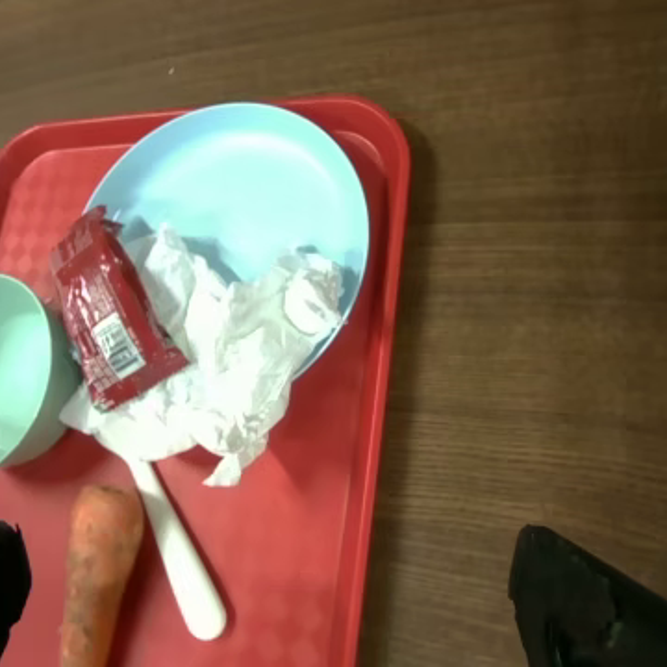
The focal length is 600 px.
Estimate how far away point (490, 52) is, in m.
0.330
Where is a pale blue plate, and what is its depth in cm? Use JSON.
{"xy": [239, 175], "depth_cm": 36.1}
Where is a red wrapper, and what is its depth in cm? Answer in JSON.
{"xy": [132, 358], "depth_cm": 31.6}
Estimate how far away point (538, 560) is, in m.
0.086
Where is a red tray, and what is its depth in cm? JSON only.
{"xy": [280, 528], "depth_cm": 30.3}
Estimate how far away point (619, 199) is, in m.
0.287
